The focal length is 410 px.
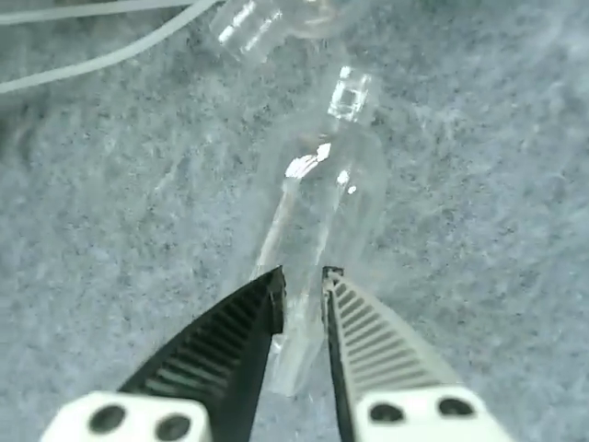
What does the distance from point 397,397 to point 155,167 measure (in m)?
0.12

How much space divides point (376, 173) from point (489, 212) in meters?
0.04

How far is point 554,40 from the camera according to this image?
0.420 ft

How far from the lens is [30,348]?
19.5cm

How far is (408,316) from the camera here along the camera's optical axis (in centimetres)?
16.9

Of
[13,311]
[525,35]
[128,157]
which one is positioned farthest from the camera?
[13,311]

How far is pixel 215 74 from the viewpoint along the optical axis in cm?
14.2

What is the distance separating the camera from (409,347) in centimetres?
9.4

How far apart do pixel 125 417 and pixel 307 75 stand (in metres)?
0.11

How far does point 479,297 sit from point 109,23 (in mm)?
166

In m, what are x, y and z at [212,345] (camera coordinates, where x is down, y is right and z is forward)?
(0.029, -0.019, 0.096)

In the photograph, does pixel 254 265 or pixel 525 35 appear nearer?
pixel 525 35

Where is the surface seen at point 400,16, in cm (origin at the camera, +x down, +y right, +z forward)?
(-6.4, 3.3, 13.0)

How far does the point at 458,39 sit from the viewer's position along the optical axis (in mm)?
131

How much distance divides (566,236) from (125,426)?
0.15 meters

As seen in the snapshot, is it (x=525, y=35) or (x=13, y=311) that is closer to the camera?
(x=525, y=35)

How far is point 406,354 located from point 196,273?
4.06 inches

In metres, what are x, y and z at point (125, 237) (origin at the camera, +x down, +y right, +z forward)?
(0.006, -0.068, 0.169)

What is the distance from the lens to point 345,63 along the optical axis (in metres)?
0.14

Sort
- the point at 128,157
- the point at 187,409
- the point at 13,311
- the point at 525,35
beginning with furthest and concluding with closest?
the point at 13,311
the point at 128,157
the point at 525,35
the point at 187,409

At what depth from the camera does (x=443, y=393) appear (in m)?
0.08

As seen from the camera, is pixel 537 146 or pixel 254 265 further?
pixel 254 265

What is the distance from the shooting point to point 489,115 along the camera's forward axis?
5.43 inches
